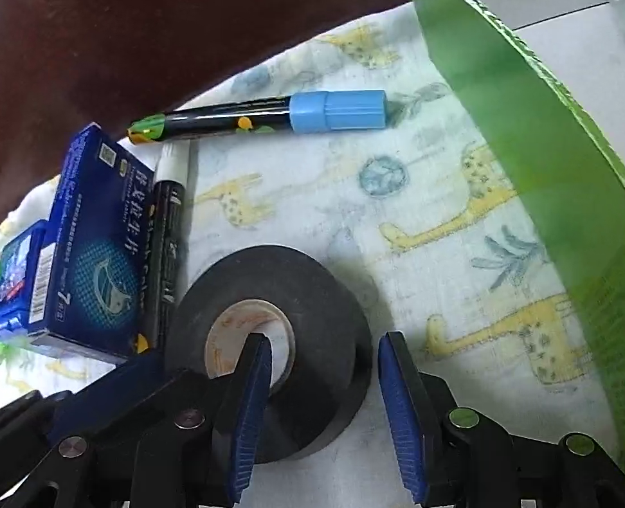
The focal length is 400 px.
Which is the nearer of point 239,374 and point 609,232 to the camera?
point 609,232

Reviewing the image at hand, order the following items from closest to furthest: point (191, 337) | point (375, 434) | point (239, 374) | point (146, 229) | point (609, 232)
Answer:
point (609, 232), point (239, 374), point (375, 434), point (191, 337), point (146, 229)

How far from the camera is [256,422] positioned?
9.3 cm

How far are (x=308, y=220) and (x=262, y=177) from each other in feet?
0.12

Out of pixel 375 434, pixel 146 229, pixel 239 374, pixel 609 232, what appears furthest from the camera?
pixel 146 229

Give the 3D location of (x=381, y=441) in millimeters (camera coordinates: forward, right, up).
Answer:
(116, 22, -61)

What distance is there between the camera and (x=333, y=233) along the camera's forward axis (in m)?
0.15

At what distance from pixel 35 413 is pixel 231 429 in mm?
102

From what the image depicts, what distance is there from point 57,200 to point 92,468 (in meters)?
0.14

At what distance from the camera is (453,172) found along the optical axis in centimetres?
14.2

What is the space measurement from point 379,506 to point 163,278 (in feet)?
0.42

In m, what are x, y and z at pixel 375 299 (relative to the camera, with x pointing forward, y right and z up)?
(0.136, 0.022, -0.016)

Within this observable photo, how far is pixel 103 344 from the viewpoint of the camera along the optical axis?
146mm

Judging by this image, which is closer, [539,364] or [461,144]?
[539,364]

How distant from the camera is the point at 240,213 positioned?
0.585 ft

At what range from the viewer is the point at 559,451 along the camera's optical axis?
0.210ft

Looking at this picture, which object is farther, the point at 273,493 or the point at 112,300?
the point at 112,300

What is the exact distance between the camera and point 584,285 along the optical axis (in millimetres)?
89

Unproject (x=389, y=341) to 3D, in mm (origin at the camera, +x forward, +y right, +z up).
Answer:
(112, 22, -26)

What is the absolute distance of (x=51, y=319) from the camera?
0.413 ft

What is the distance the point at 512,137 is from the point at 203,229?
0.457 ft

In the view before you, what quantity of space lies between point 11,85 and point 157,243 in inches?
5.32

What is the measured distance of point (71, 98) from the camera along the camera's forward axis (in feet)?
0.60
